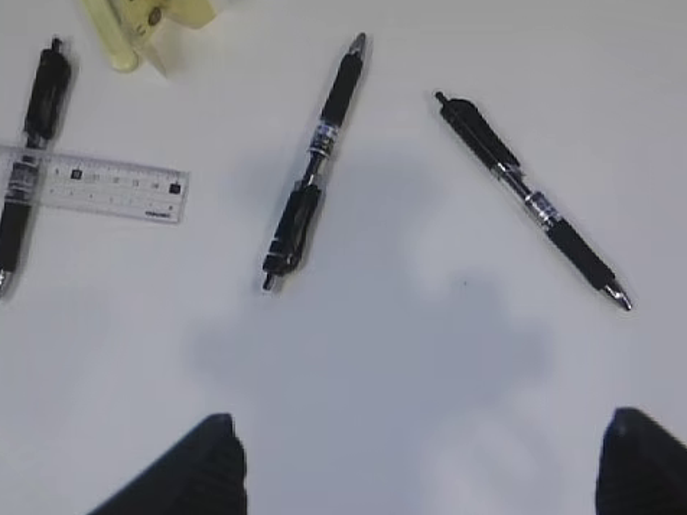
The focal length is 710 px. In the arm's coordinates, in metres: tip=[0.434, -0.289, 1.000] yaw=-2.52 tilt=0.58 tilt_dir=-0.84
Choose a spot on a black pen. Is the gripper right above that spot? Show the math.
Black pen: pixel (459, 111)
Where the gripper would land: (440, 404)
Error right in the picture ≈ 0.012 m
Error up in the picture ≈ 0.148 m
Picture right, in the arm's axes = (cos(yaw), sin(yaw)) = (cos(-2.52), sin(-2.52)) = (-0.813, -0.582)
Picture up, in the arm's axes = (-sin(yaw), cos(yaw)) = (0.582, -0.813)
Move = error right * picture right + error up * picture up = 0.012 * (-0.813, -0.582) + 0.148 * (0.582, -0.813) = (0.076, -0.127) m
New position = tip + move = (0.434, -0.289) + (0.076, -0.127) = (0.510, -0.416) m
Length of the move = sqrt(0.076^2 + (-0.127)^2) = 0.148 m
Lined up (within 0.02 m)? 0.148 >= 0.02, so no
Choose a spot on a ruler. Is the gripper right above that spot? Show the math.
Ruler: pixel (78, 183)
Where the gripper would land: (440, 404)
Error right in the picture ≈ -0.184 m
Error up in the picture ≈ 0.114 m
Picture right, in the arm's axes = (cos(yaw), sin(yaw)) = (cos(-2.52), sin(-2.52)) = (-0.813, -0.582)
Picture up, in the arm's axes = (-sin(yaw), cos(yaw)) = (0.582, -0.813)
Move = error right * picture right + error up * picture up = -0.184 * (-0.813, -0.582) + 0.114 * (0.582, -0.813) = (0.216, 0.014) m
New position = tip + move = (0.434, -0.289) + (0.216, 0.014) = (0.650, -0.275) m
Length of the move = sqrt(0.216^2 + 0.014^2) = 0.216 m
Lined up (within 0.02 m)? 0.216 >= 0.02, so no
